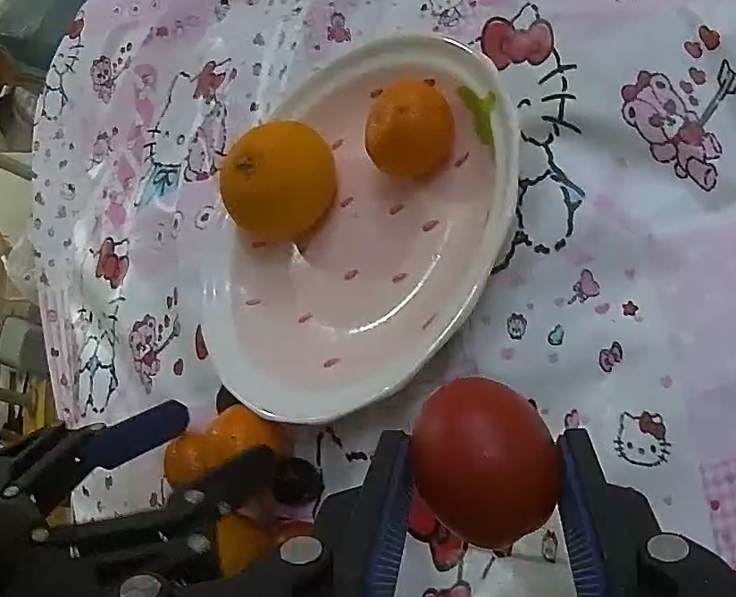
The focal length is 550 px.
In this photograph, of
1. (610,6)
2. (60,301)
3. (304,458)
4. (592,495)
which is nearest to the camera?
(592,495)

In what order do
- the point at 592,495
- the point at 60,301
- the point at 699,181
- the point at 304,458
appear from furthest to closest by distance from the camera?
1. the point at 60,301
2. the point at 304,458
3. the point at 699,181
4. the point at 592,495

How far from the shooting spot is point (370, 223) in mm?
274

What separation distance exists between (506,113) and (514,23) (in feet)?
0.24

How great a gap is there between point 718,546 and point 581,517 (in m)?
0.09

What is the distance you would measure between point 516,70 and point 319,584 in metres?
0.23

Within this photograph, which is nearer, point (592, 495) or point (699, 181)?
point (592, 495)

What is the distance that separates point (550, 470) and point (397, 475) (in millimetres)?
31

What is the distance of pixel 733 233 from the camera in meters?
0.16

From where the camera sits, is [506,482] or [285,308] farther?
[285,308]

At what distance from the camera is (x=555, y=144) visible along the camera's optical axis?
0.695ft

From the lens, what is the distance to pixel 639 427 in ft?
0.51

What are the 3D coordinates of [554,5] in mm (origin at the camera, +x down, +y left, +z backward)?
(-140, -81, -223)

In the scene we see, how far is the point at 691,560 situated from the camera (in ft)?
0.20

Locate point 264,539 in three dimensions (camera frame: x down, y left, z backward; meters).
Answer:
(0.113, 0.053, -0.244)

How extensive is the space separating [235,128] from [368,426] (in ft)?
0.77

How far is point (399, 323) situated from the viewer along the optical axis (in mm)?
241

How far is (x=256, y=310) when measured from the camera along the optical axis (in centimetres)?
30.0

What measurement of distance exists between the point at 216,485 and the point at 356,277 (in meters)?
0.12

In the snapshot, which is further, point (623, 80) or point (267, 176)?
point (267, 176)

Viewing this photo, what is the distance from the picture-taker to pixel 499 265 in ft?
0.68

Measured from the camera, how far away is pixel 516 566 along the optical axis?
166mm

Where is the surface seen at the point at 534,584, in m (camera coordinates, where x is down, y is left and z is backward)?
(0.095, -0.051, -0.158)
